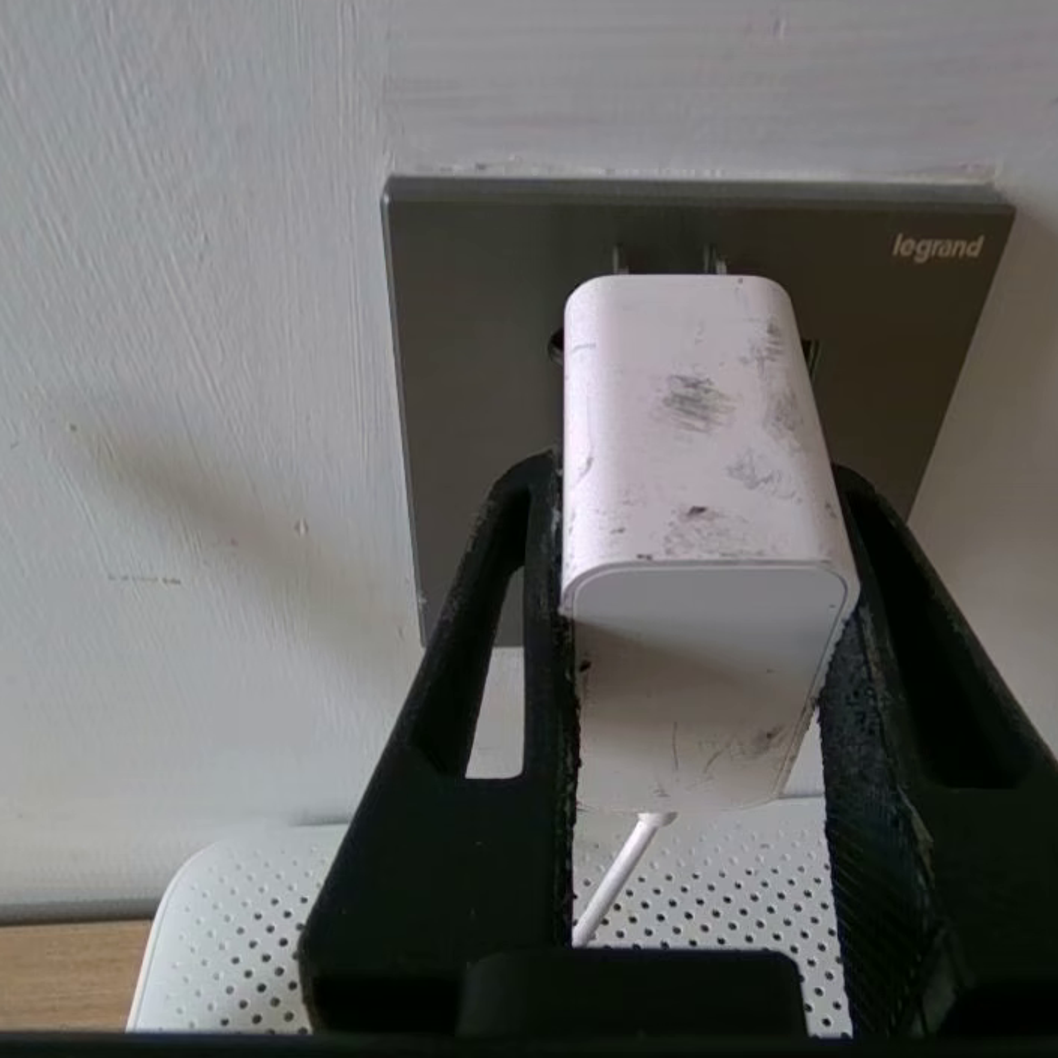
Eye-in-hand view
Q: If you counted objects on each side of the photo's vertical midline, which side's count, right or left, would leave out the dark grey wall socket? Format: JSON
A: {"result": "left"}
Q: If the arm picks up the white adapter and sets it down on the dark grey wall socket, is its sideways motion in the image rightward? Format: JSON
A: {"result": "yes"}
